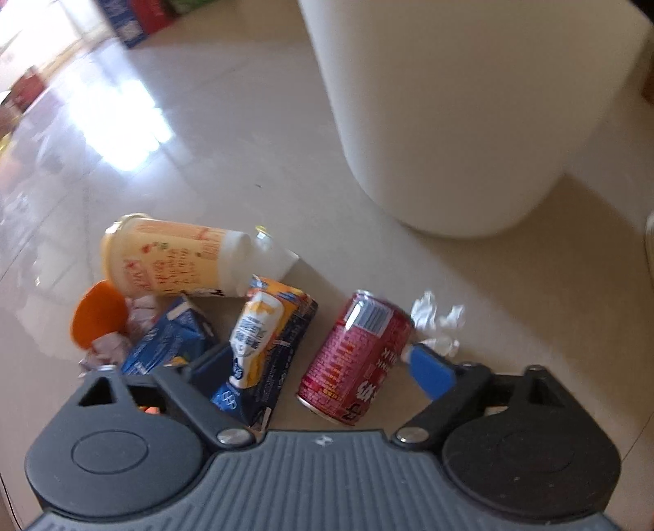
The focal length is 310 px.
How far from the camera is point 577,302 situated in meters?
0.208

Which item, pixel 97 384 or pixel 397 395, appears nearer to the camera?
pixel 97 384

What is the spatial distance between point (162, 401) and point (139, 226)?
20.0cm

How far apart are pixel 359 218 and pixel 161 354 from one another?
0.685 ft

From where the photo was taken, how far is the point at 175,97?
0.418 metres

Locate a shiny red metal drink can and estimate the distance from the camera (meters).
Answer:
(355,355), 0.188 meters

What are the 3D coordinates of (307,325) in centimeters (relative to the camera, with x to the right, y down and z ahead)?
(-1.5, 3.9, 23.2)

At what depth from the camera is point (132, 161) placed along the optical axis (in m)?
0.370

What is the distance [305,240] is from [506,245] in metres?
0.184

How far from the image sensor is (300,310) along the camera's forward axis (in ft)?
0.702

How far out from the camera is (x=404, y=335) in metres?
0.199

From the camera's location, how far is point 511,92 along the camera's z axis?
9.6cm

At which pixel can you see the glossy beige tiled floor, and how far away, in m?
[229,172], 0.317 m

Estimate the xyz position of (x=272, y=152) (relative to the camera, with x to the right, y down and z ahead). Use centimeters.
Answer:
(-6.1, -13.8, 31.7)

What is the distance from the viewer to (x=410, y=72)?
0.369 ft

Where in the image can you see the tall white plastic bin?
(457, 114)

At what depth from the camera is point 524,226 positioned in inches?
9.52

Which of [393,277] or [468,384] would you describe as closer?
[468,384]

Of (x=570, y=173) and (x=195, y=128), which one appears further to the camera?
(x=195, y=128)

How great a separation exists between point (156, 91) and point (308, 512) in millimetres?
670
